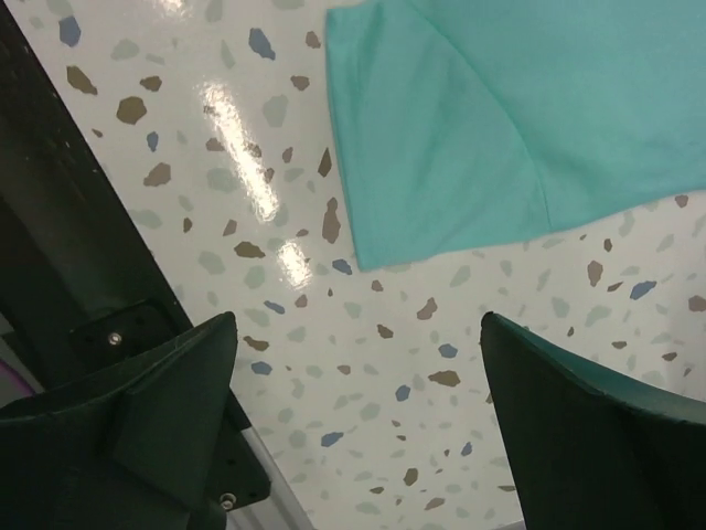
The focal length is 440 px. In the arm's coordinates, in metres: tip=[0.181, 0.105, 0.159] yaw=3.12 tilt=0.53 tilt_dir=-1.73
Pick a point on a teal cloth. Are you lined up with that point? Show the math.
Teal cloth: at (496, 122)
Where the gripper would land: (341, 217)
Error right in the picture ≈ 0.101 m
Error up in the picture ≈ 0.062 m
Picture right, in the arm's axes = (cos(yaw), sin(yaw)) = (cos(3.12), sin(3.12)) = (-1.000, 0.022)
Picture up, in the arm's axes = (-sin(yaw), cos(yaw)) = (-0.022, -1.000)
Move = error right × picture right + error up × picture up = 0.101 × (-1.000, 0.022) + 0.062 × (-0.022, -1.000) = (-0.102, -0.060) m
Target = tip + move = (0.181, 0.105) + (-0.102, -0.060) = (0.079, 0.045) m
Length of the move = √((-0.102)² + (-0.060)²) = 0.118 m
Lined up (within 0.02 m)? 0.118 ≥ 0.02, so no
